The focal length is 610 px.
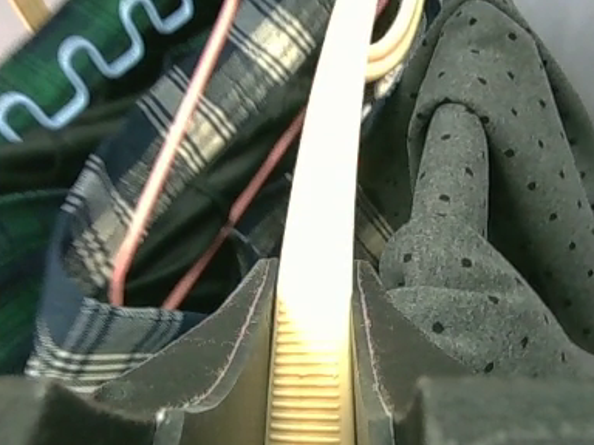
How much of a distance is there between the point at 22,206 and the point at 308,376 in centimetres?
24.5

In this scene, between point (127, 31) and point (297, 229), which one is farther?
point (127, 31)

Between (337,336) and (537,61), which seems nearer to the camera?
(337,336)

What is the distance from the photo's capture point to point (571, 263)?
0.27 meters

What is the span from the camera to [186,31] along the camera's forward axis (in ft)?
1.31

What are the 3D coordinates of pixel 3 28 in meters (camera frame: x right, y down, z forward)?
(-0.313, -0.208, 0.659)

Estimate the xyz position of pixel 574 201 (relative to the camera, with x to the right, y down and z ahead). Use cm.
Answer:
(12.8, -1.0, 27.2)

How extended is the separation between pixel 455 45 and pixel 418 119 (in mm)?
49

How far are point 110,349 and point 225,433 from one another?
16.8cm

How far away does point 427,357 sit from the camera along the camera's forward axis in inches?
3.40

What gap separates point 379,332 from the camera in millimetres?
97

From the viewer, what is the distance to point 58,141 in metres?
0.33

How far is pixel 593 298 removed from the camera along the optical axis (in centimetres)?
27.6

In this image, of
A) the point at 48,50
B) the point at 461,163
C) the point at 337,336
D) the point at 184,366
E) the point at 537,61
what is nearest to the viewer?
the point at 184,366

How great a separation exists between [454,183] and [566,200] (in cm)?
6.5

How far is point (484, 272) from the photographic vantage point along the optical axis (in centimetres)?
20.9

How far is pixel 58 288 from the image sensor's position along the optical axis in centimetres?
22.1

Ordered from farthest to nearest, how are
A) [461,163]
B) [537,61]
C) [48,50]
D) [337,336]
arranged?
[48,50], [537,61], [461,163], [337,336]

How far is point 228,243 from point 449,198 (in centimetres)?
13.0

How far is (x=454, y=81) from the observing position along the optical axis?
0.916 ft

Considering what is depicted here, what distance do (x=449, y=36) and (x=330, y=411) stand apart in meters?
0.24

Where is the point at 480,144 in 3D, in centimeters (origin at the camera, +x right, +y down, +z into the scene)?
(8.1, -3.4, 26.1)

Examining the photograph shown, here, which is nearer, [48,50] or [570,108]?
[570,108]
